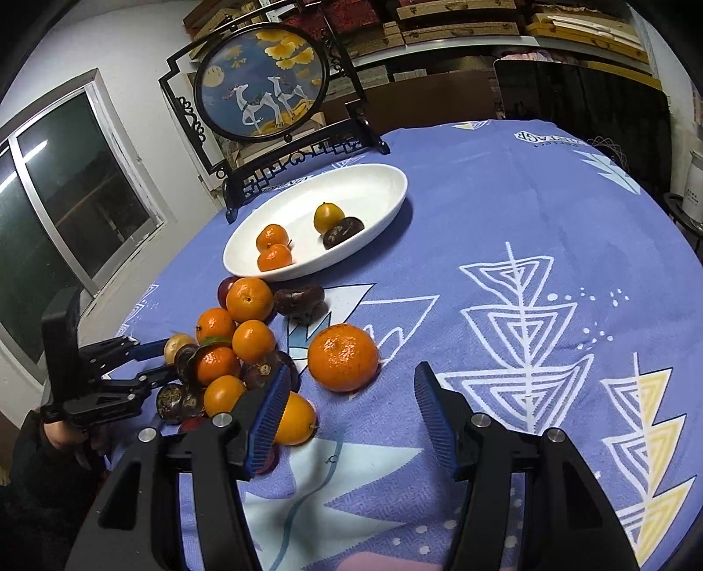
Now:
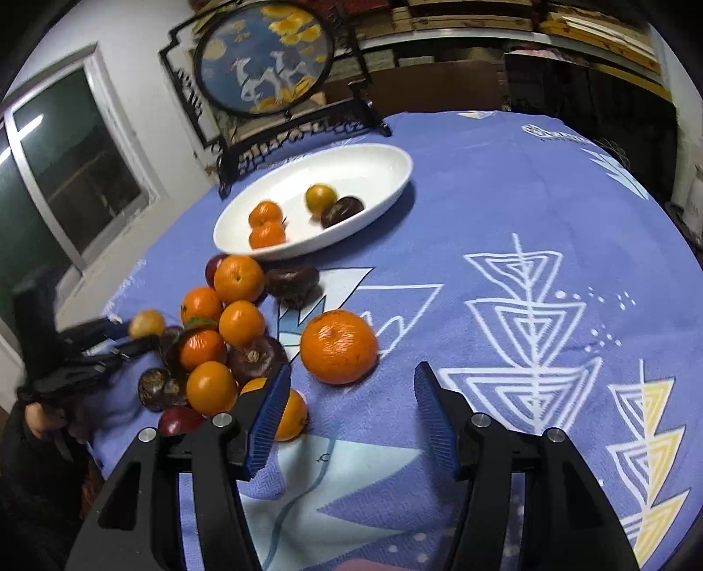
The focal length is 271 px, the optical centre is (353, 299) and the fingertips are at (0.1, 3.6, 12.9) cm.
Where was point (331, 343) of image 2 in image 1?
[335, 354]
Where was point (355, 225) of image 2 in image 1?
[356, 244]
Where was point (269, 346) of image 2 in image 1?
[279, 360]
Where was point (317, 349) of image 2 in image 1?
[323, 360]
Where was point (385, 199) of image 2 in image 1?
[383, 217]
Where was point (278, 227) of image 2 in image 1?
[284, 249]
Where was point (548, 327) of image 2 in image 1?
[540, 328]
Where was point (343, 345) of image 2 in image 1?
[346, 355]
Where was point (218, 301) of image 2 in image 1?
[230, 321]
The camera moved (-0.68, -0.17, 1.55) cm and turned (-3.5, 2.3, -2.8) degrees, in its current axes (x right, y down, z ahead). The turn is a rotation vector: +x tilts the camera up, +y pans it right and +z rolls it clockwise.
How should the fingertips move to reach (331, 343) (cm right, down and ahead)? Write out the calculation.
Same point in image 1: (335, 354)
Lens distortion: small
Corrected for the turn = (335, 354) rotated by (3.5, -2.3, 2.8) degrees = (322, 336)
Parallax in x = 322 - 331 = -9 px, too small to triangulate
Estimated depth ~ 14.8 cm
Right of the camera = (x - centre x) * depth / focal length = (331 - 353) * 14.8 / 271 = -1.2 cm
Down from the camera = (y - centre y) * depth / focal length = (343 - 299) * 14.8 / 271 = 2.4 cm
From the fingertips = (right, down, depth) - fingertips = (-1.2, 2.4, 14.8) - (0.1, 3.6, 12.9) = (-1.3, -1.2, 1.9) cm
Between the fingers? no
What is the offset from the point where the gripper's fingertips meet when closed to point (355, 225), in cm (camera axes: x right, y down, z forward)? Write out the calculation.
Same point in image 1: (356, 244)
Lens distortion: small
Corrected for the turn = (356, 244) rotated by (3.5, -2.3, 2.8) degrees = (348, 226)
Parallax in x = 348 - 355 = -7 px, too small to triangulate
Estimated depth ~ 22.8 cm
Right of the camera = (x - centre x) * depth / focal length = (355 - 353) * 22.8 / 271 = 0.2 cm
Down from the camera = (y - centre y) * depth / focal length = (225 - 299) * 22.8 / 271 = -6.2 cm
From the fingertips = (right, down, depth) - fingertips = (0.2, -6.2, 22.8) - (0.1, 3.6, 12.9) = (0.1, -9.8, 9.9) cm
Between the fingers? no
